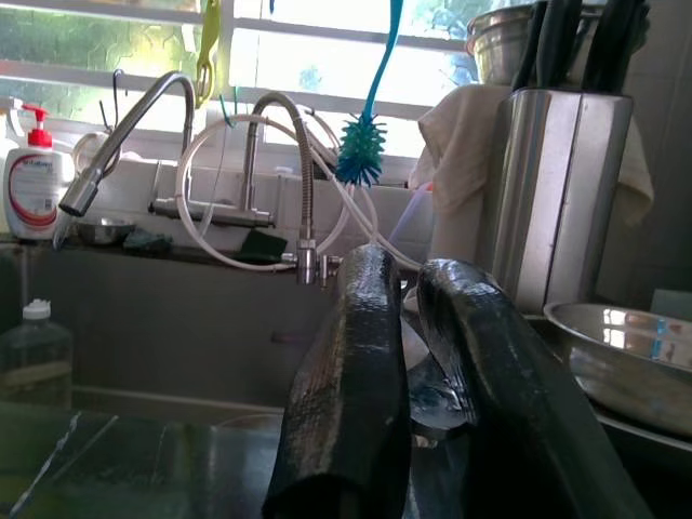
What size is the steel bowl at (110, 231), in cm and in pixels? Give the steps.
True size ≈ 7.5 cm
Opposite edges: (77, 231), (131, 231)
Size in pixels = 131 - 77 = 54 px
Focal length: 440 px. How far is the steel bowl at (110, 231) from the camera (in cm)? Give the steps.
Depth = focal length * true size / size in pixels = 440 * 7.5 / 54 = 61.1 cm
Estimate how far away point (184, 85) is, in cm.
58.4
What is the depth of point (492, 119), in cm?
51.2
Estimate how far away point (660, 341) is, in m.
0.324
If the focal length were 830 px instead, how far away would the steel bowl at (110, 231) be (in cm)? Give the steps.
Depth = focal length * true size / size in pixels = 830 * 7.5 / 54 = 115.3 cm
